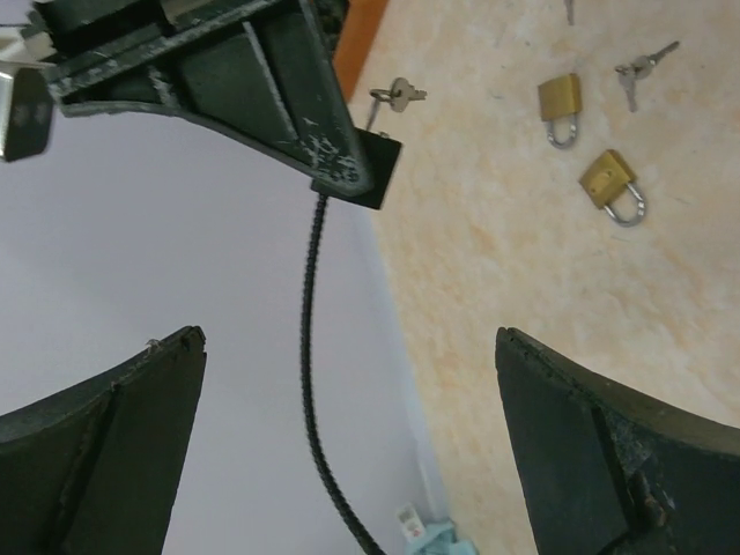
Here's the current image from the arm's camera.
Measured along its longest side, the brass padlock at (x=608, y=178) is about 5.9 cm.
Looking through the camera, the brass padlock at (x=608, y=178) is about 38.2 cm away.
